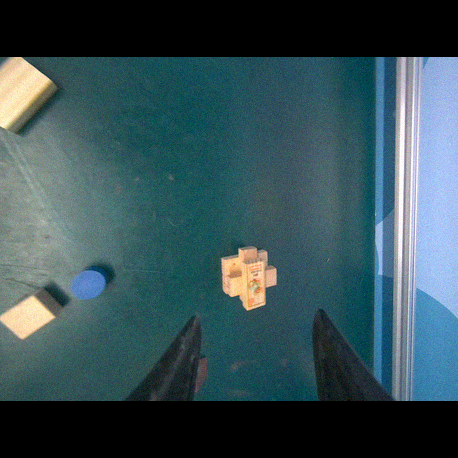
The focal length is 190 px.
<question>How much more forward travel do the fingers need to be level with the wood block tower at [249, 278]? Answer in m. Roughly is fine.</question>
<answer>0.13 m</answer>
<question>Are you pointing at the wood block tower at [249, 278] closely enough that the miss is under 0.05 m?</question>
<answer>No</answer>
